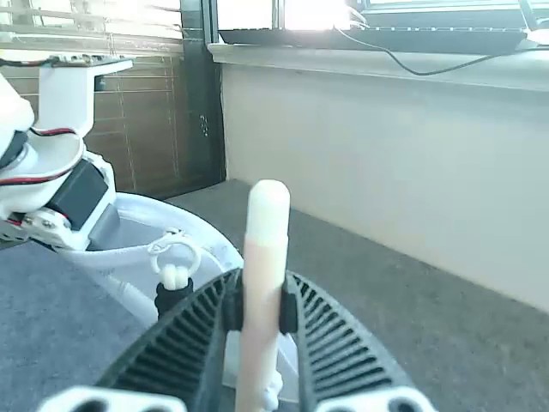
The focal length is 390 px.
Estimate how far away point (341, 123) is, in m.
0.58
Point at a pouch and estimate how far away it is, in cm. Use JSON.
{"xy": [138, 228], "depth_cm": 22.2}
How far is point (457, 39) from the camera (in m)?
0.41
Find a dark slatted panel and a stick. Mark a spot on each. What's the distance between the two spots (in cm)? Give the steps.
Dark slatted panel: at (154, 129), depth ~ 73.9 cm
Stick: at (263, 249), depth ~ 11.2 cm
Offset across the image ~ 28.9 cm
Depth offset = 73.9 - 11.2 = 62.7 cm
Total distance = sqrt(offset across the image**2 + depth offset**2) = sqrt(28.9**2 + 62.7**2) = 69.0 cm
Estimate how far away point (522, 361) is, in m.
0.38
